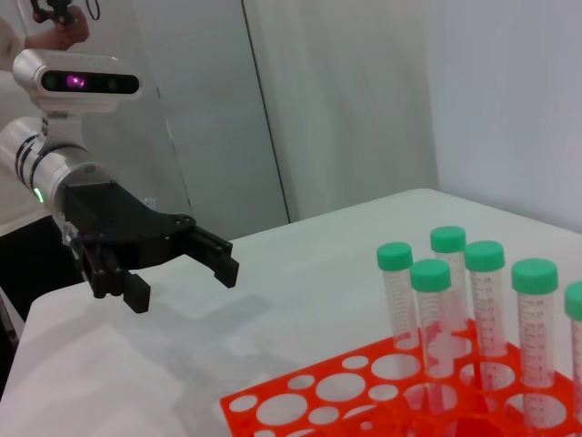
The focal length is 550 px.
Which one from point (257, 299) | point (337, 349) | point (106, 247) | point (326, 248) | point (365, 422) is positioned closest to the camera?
point (365, 422)

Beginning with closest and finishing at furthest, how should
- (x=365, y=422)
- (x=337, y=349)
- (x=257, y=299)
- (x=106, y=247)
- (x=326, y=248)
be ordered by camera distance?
1. (x=365, y=422)
2. (x=106, y=247)
3. (x=337, y=349)
4. (x=257, y=299)
5. (x=326, y=248)

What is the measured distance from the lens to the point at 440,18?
77.0 centimetres

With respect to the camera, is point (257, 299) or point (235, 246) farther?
point (235, 246)

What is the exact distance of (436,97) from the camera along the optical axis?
835mm

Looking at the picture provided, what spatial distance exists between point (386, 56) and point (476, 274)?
738mm

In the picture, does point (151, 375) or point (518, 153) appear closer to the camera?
point (151, 375)

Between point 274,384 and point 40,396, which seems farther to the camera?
point 40,396

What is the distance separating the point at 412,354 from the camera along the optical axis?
1.094 feet

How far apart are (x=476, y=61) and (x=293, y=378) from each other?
551mm

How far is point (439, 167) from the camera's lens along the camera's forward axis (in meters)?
0.880

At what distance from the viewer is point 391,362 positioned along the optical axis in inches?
13.48

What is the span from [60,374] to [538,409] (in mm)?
417

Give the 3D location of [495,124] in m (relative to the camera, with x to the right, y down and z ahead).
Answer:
(0.259, -0.125, 0.725)

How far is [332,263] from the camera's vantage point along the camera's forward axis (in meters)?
0.666

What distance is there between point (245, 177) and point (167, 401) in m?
1.578

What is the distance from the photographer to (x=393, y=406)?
30.0 centimetres

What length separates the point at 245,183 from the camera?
200.7 centimetres

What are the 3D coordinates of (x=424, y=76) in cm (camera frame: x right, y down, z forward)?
(20.1, -22.7, 87.7)

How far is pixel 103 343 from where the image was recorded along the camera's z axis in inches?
22.13

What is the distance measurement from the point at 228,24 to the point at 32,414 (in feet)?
5.160

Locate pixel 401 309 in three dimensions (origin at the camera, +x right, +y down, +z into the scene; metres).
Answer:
(0.063, 0.054, 0.332)

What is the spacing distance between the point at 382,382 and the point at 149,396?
23.0 cm
